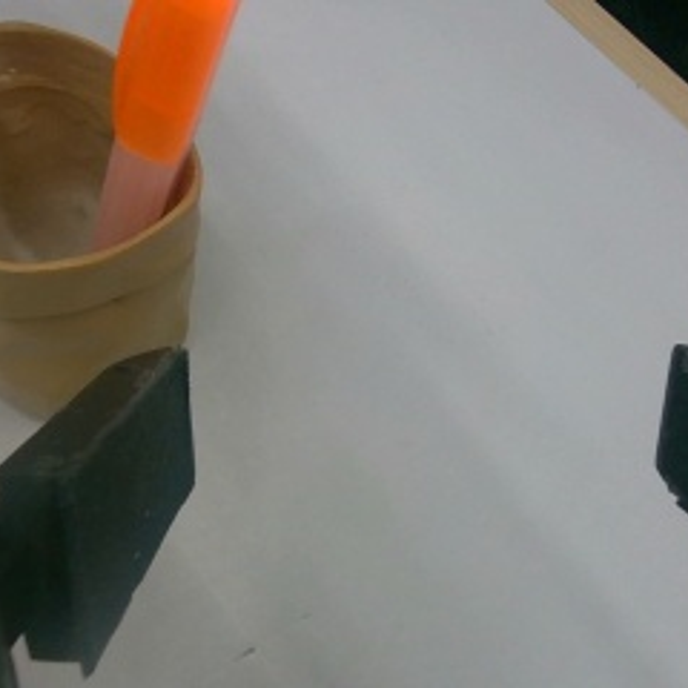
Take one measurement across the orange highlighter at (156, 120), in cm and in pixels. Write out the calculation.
Actual size ≈ 1.7 cm
Opposite edges: (112, 106), (193, 133)
Size in pixels = √((193 − 112)² + (133 − 106)²) = 85 px
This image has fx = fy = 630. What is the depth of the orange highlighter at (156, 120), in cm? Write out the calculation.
Distance = focal length × actual size / size in pixels = 630 × 1.7 / 85 = 12.6 cm
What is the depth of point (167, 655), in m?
0.16
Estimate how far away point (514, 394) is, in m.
0.24
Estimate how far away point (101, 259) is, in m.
0.13
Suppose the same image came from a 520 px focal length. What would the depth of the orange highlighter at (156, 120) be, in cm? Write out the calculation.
Distance = focal length × actual size / size in pixels = 520 × 1.7 / 85 = 10.4 cm
